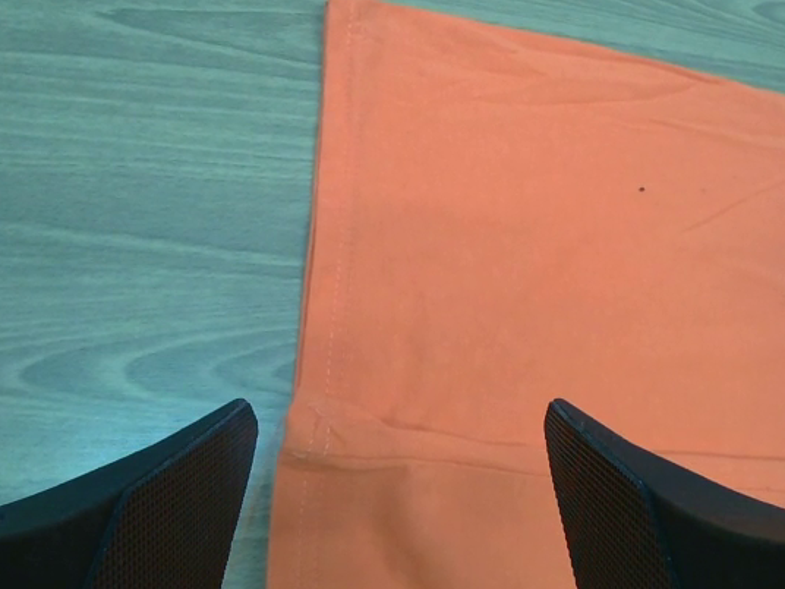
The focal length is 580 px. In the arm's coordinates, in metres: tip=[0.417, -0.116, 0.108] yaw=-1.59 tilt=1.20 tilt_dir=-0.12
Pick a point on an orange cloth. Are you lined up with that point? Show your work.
Orange cloth: at (640, 239)
Going straight down, the gripper lands at: (353, 454)
Gap right in the image ≈ 0.144 m
Gap up in the image ≈ 0.112 m
Image right, in the arm's axes = (cos(yaw), sin(yaw)) = (cos(-1.59), sin(-1.59)) = (-0.019, -1.000)
Image up, in the arm's axes = (-sin(yaw), cos(yaw)) = (1.000, -0.019)
Move = gap right * image right + gap up * image up = 0.144 * (-0.019, -1.000) + 0.112 * (1.000, -0.019) = (0.109, -0.146) m
Target = tip + move = (0.417, -0.116) + (0.109, -0.146) = (0.526, -0.262) m
Length of the move = sqrt(0.109^2 + (-0.146)^2) = 0.182 m
Lined up (within 0.02 m)? 0.182 >= 0.02, so no
